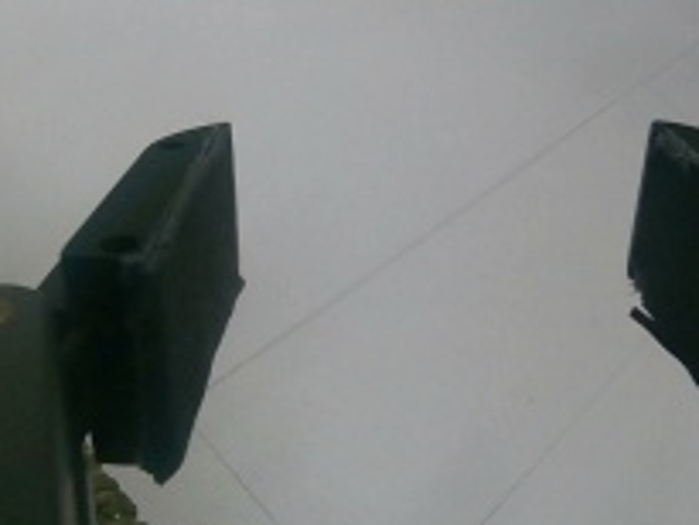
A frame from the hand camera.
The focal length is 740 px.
<question>Can you tell how far point (359, 86) is from the camera (mm)? Number only.</question>
<answer>353</answer>
<question>Can you tell how far point (223, 52) is from the camera (mm)? Number only.</question>
<answer>347</answer>
<question>Can you tell how far point (656, 247) is from the camera (mm)? Number only.</question>
<answer>106</answer>
<question>Can you tell how far point (305, 247) is from the camera (mm)? Number only.</question>
<answer>291</answer>
<question>Can you tell how far point (468, 5) is from the camera (mm)? Number only.</question>
<answer>412</answer>
<question>Can you tell how far point (618, 516) is from the camera (mm)? Number only.</question>
<answer>252</answer>
<question>What's the camera depth reading for point (281, 468) (mm)? Number only.</question>
<answer>239</answer>
<question>what is distance between point (618, 516) and point (223, 52)
Give it in mm. Number only.</question>
<answer>258</answer>
